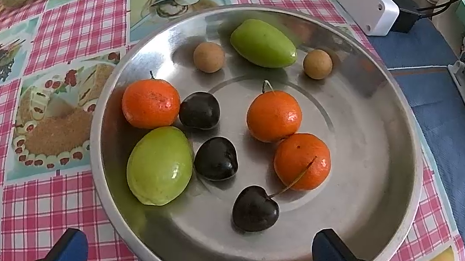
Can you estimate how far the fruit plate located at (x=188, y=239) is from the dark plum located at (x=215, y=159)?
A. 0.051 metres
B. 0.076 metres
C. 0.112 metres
A

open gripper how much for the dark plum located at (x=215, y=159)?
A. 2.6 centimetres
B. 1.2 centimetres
A

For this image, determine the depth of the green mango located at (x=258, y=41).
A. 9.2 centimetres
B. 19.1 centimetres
B

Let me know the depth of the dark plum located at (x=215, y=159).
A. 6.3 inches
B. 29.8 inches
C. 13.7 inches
A

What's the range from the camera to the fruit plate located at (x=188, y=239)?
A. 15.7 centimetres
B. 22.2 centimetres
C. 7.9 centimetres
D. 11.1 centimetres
A

